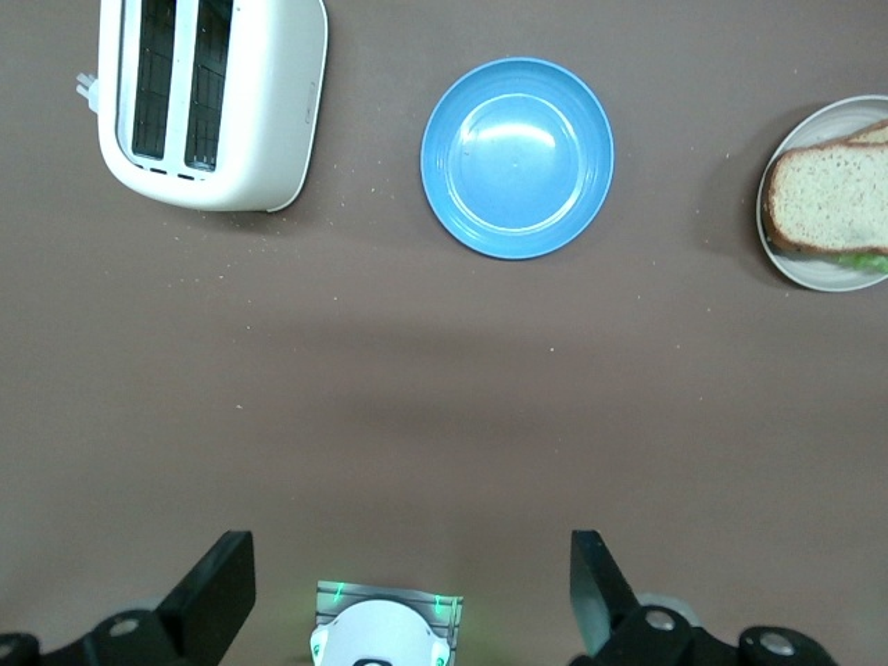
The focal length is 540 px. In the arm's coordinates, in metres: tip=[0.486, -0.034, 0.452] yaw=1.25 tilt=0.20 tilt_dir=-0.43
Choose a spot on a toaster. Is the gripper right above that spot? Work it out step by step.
Toaster: at (204, 90)
Spot straight below the gripper: (448, 279)
Offset right in the picture ≈ -0.185 m
Offset up in the picture ≈ 0.179 m
Picture right, in the arm's axes = (cos(yaw), sin(yaw)) = (cos(1.25), sin(1.25)) = (0.315, 0.949)
Picture up, in the arm's axes = (-sin(yaw), cos(yaw)) = (-0.949, 0.315)
Move = offset right * picture right + offset up * picture up = -0.185 * (0.315, 0.949) + 0.179 * (-0.949, 0.315) = (-0.228, -0.119) m
Target = tip + move = (0.486, -0.034) + (-0.228, -0.119) = (0.258, -0.153) m
Length of the move = sqrt((-0.228)^2 + (-0.119)^2) = 0.257 m
Lined up (within 0.02 m)? 0.257 >= 0.02, so no
